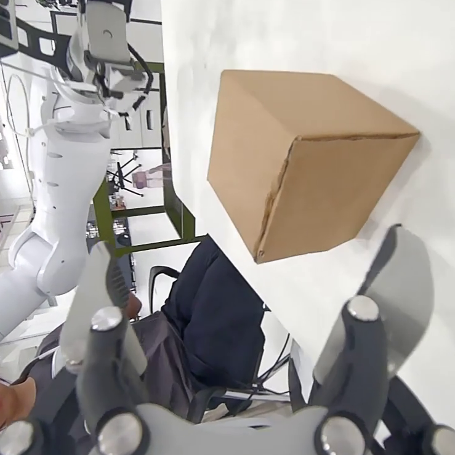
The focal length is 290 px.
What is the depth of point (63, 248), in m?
0.49
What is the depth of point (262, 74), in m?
0.17
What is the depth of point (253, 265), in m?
0.37
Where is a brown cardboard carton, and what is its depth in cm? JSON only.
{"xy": [306, 156], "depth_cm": 12.6}
